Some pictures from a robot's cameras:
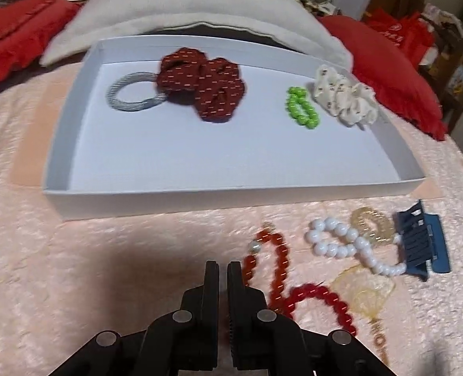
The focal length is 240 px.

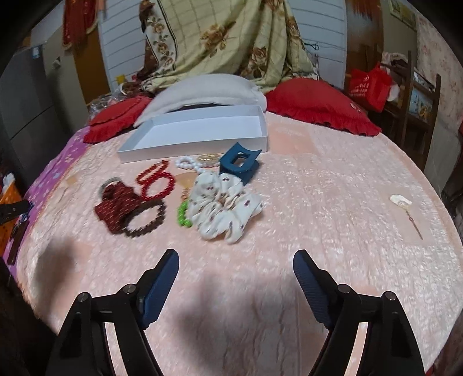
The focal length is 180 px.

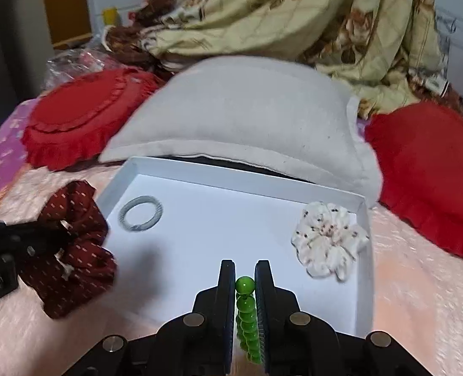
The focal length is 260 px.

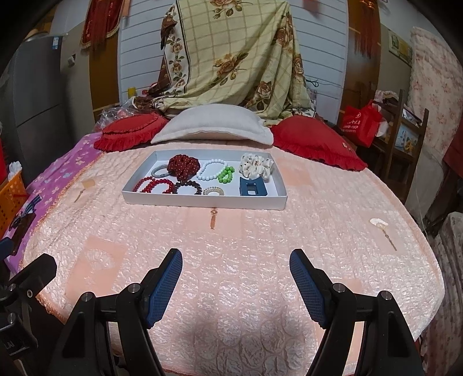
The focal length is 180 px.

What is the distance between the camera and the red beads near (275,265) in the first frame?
about 14.3 cm
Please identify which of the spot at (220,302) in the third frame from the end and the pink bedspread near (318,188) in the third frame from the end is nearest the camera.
the spot at (220,302) in the third frame from the end
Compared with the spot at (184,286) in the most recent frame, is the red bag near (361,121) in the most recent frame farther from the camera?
yes
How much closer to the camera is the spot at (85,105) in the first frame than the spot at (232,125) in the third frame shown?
15.5 cm
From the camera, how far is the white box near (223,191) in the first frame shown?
about 13.5 cm
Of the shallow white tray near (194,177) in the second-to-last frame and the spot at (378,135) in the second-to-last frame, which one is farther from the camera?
the spot at (378,135) in the second-to-last frame
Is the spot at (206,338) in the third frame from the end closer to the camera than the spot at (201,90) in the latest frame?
yes
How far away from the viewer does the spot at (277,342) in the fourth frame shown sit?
about 16.0 cm
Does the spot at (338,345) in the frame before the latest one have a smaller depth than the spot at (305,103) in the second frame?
yes
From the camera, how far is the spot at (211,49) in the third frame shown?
about 67.3 cm
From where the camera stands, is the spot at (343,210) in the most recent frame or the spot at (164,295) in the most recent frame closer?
the spot at (164,295) in the most recent frame
